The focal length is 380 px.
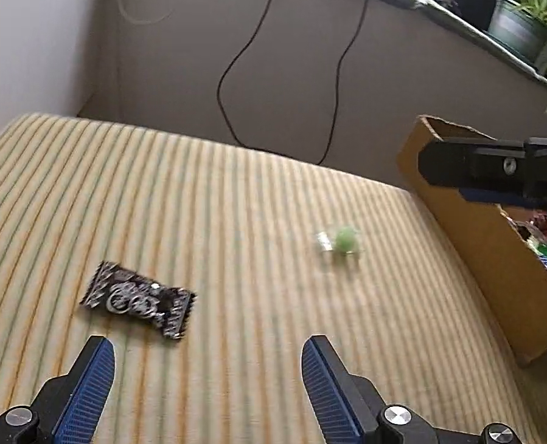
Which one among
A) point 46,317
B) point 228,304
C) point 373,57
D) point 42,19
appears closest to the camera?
point 46,317

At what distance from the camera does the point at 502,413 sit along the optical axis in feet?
0.640

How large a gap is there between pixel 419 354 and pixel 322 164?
516 mm

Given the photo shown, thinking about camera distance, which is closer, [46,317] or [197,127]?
[46,317]

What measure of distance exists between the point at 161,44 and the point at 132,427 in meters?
0.530

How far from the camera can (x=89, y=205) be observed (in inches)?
7.81

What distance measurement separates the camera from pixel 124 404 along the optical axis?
0.129 metres

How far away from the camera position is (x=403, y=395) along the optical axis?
182 mm

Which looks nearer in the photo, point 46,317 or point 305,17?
point 46,317

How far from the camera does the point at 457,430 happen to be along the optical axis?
17.5 cm

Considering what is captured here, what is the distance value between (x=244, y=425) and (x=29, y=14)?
360 mm

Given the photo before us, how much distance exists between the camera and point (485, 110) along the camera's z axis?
0.633 metres

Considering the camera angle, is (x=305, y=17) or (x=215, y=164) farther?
(x=305, y=17)

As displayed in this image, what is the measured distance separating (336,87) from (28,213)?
523 millimetres

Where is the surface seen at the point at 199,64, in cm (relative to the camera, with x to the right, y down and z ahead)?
(-10.6, -24.4, 53.0)

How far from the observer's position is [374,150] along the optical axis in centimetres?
67.7

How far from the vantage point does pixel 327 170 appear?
0.319 metres

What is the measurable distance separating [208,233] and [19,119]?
7.10 inches

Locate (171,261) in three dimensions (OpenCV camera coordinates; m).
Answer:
(-0.054, 0.021, 0.192)

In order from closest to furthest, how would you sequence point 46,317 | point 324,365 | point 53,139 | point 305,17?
1. point 324,365
2. point 46,317
3. point 53,139
4. point 305,17

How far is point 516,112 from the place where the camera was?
0.637 m

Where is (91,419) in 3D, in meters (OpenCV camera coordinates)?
(-0.046, 0.052, 0.079)

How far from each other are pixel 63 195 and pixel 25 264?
2.24 inches
